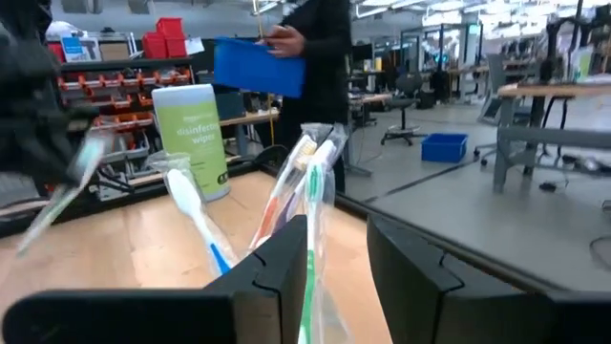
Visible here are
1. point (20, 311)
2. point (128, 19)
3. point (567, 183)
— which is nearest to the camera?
point (20, 311)

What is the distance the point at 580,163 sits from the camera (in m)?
2.156

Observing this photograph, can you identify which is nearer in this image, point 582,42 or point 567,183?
point 582,42

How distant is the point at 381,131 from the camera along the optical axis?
456.5cm

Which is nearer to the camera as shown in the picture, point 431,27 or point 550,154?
point 550,154

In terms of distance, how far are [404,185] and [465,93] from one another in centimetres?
330.8

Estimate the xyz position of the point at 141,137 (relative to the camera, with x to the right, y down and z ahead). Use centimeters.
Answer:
(-108.2, -24.1, 202.1)

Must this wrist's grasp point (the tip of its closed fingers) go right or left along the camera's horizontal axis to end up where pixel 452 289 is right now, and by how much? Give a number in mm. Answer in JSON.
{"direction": "right", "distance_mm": 17}

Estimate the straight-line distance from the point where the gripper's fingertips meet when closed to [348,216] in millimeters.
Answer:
375

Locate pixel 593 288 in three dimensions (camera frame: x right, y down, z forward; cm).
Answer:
(128.1, 51.0, 137.3)

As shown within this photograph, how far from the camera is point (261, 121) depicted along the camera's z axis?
2281 mm

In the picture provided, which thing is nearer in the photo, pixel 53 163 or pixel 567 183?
pixel 53 163

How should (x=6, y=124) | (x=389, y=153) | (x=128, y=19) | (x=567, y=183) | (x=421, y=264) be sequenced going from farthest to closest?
(x=128, y=19)
(x=389, y=153)
(x=567, y=183)
(x=6, y=124)
(x=421, y=264)

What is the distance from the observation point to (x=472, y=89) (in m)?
5.078

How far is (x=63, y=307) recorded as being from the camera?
35 millimetres

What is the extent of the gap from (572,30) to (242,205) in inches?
110.22

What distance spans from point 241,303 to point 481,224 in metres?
2.301

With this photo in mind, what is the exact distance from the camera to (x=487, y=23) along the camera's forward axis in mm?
4591

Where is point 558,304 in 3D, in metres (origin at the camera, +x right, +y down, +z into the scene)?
(0.028, 0.015, 0.035)

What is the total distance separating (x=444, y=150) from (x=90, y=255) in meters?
3.298

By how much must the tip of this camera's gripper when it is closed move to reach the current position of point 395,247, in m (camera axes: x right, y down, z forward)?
(0.012, 0.000, -0.030)

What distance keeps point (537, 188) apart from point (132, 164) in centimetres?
298.8

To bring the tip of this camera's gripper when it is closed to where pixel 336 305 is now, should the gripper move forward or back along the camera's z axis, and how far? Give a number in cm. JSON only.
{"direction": "forward", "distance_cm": 19.3}

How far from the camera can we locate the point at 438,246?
0.359 m

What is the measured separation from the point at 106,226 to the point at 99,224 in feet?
0.085

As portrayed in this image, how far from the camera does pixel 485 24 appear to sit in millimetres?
4607

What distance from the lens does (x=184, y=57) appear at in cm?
206.3
